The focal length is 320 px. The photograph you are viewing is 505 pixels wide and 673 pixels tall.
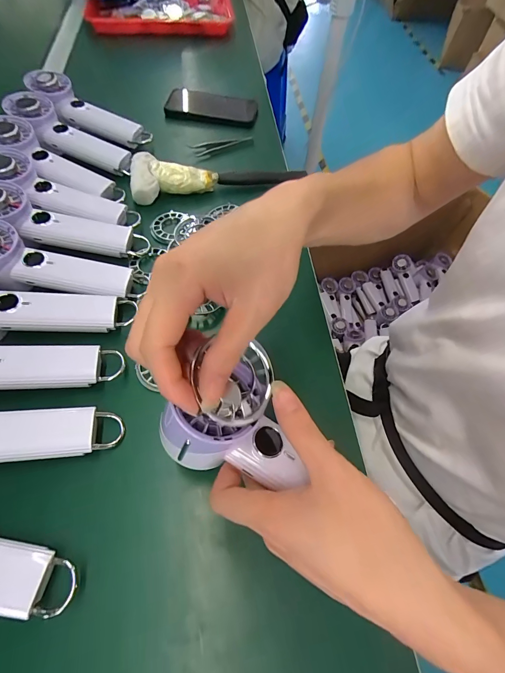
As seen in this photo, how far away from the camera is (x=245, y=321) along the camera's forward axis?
17.6 centimetres

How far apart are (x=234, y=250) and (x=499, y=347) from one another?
0.190 metres

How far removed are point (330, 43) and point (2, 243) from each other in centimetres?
88.6

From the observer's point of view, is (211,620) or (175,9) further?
(175,9)

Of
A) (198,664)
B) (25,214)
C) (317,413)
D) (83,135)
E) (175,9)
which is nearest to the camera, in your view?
(198,664)

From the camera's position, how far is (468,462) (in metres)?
0.269

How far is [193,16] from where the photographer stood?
0.849m

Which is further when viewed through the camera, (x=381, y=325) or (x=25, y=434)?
(x=381, y=325)

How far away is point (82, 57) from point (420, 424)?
3.099 ft

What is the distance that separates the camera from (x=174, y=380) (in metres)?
0.170

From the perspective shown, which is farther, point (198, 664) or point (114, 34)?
point (114, 34)

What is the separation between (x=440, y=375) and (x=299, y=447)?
0.562 ft

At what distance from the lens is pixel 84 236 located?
40.0 centimetres

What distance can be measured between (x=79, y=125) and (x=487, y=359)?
0.646 meters

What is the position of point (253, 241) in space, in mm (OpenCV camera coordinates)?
(1, -51, 177)

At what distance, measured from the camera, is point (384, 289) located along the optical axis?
4.158 ft

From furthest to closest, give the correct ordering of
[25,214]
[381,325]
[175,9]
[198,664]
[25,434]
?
1. [381,325]
2. [175,9]
3. [25,214]
4. [25,434]
5. [198,664]

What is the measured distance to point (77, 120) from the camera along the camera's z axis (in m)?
0.531

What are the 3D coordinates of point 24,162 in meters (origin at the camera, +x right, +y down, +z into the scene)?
(-0.285, -0.216, 0.411)

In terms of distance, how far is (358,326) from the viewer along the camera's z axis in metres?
1.243

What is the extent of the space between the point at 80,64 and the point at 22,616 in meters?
0.946

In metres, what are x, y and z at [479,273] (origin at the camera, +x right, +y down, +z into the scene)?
(0.177, -0.049, 0.257)

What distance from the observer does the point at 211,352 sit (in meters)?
0.180
